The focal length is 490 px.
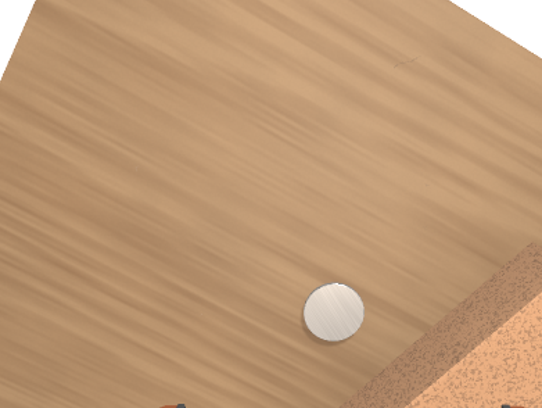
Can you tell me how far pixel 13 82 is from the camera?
0.562 feet

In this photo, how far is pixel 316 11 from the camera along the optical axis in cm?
16.3

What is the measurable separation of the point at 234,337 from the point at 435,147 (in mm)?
103

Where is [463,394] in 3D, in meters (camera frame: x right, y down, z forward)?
(0.064, 0.063, 0.158)

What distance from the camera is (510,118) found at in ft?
0.551

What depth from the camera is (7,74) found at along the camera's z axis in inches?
6.73

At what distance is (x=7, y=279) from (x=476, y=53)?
186 mm

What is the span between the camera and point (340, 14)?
0.536ft

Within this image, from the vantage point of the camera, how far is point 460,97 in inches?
6.58

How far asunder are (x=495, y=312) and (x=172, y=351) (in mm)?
118

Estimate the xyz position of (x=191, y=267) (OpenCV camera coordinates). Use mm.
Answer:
(-29, 23, 182)

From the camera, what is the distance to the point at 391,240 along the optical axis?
7.00 inches

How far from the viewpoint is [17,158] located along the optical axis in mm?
176

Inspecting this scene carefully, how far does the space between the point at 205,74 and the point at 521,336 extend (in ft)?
0.446
